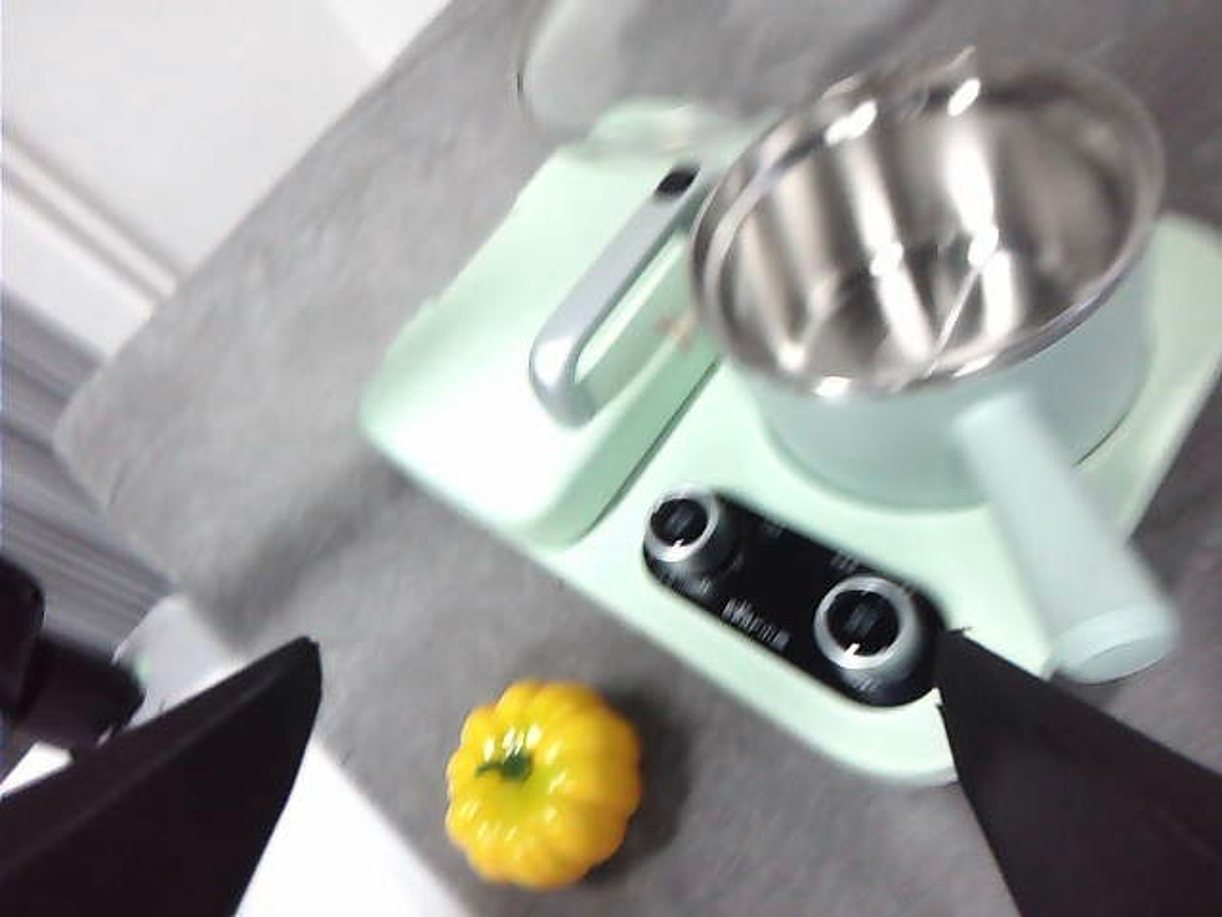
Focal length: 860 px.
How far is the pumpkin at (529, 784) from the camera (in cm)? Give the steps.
True size ≈ 8.1 cm
Endpoints: (447, 781), (639, 789)
Apparent size = sqrt((639 - 447)^2 + (789 - 781)^2) = 192 px
Depth = focal length * true size / apparent size = 860 * 8.1 / 192 = 36.3 cm
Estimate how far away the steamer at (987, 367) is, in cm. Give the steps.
True size ≈ 14.2 cm
Endpoints: (740, 374), (1145, 364)
Apparent size = sqrt((1145 - 740)^2 + (374 - 364)^2) = 405 px
Depth = focal length * true size / apparent size = 860 * 14.2 / 405 = 30.2 cm
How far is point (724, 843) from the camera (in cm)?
35.1
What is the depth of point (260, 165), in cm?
149.5
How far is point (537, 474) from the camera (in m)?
0.379
